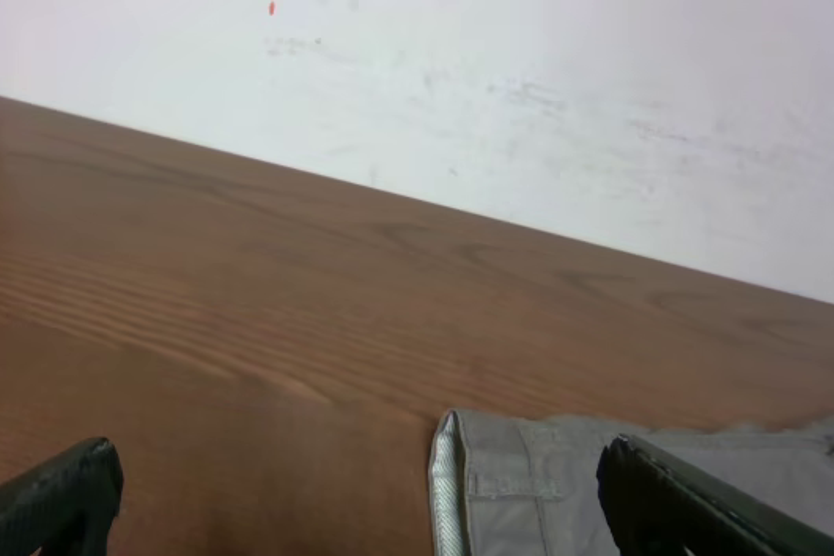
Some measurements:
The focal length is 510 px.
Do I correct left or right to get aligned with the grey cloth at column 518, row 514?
right
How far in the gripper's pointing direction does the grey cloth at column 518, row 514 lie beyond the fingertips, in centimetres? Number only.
11.9
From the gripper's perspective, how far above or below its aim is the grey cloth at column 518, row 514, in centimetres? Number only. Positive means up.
-15.7
